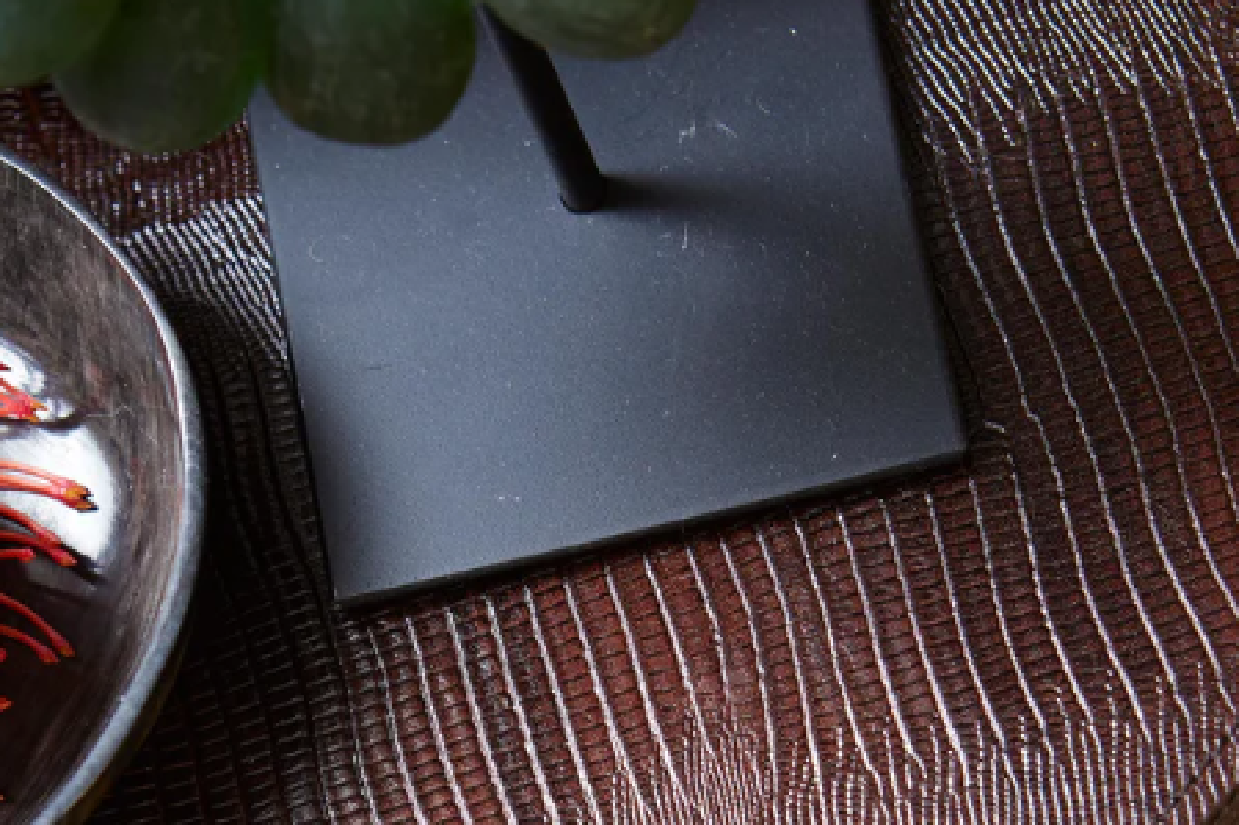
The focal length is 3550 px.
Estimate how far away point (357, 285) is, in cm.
82.7
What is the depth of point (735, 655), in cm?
80.6
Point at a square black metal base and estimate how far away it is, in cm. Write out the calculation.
Location: (627, 299)
Edge pixels: (313, 470), (892, 128)
Size in pixels = sqrt((892 - 313)^2 + (470 - 128)^2) = 672 px
Physical size: about 15.4 cm
Depth = focal length * physical size / size in pixels = 3550 * 15.4 / 672 = 81.4 cm
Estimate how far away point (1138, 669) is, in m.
0.786
